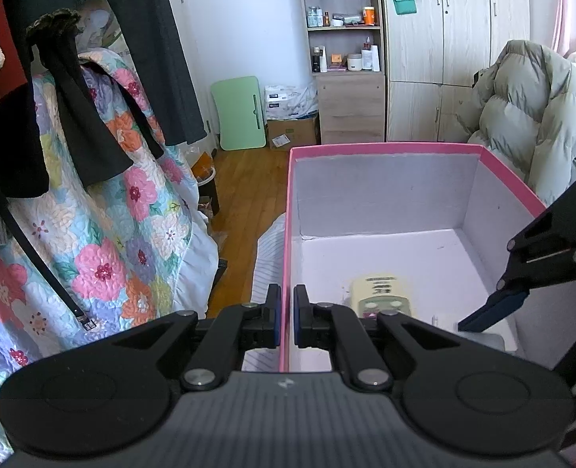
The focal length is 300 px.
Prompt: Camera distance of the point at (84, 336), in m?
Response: The range from the camera to the point at (84, 336) is 0.562 m.

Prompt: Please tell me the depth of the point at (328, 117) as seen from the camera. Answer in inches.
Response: Along the camera's viewing axis, the point at (328, 117) is 72.9 in out.

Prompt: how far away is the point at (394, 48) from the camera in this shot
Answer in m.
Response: The point at (394, 48) sits 1.469 m from the camera.

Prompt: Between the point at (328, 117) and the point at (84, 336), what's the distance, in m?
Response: The vector from the point at (328, 117) to the point at (84, 336) has a length of 1.817 m.

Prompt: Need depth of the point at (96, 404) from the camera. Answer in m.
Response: Measured from the camera, the point at (96, 404) is 0.043 m away.

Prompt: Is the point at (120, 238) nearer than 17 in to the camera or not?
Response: no

